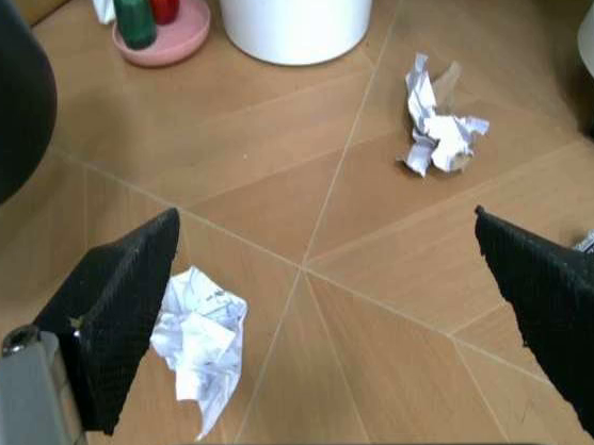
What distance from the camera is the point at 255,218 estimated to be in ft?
1.72

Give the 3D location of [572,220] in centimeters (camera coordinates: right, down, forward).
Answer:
(40.8, -0.2, 51.5)

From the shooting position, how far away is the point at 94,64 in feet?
2.36

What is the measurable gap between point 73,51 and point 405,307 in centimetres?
78.9

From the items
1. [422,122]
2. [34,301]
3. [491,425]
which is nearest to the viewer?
[491,425]

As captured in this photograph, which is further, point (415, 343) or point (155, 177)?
point (155, 177)

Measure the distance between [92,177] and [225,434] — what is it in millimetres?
396

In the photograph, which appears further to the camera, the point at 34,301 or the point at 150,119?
the point at 150,119

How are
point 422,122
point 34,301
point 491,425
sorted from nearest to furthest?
1. point 491,425
2. point 34,301
3. point 422,122

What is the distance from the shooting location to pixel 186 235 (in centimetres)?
51.0

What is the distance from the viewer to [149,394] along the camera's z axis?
403 millimetres

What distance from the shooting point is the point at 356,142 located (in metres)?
0.60

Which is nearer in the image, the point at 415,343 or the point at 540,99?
the point at 415,343

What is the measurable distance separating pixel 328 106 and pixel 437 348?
14.60 inches

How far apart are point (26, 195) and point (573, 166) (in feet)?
2.93

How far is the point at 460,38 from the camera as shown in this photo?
753mm

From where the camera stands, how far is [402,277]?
1.556 feet

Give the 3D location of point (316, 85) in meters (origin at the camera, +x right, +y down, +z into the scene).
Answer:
(0.038, -0.202, 0.677)

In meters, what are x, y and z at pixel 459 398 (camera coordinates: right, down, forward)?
(0.185, 0.151, 0.400)

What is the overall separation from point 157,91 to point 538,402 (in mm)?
707

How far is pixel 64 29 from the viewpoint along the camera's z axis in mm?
790

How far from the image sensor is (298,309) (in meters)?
0.45

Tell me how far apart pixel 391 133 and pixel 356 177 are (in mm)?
106
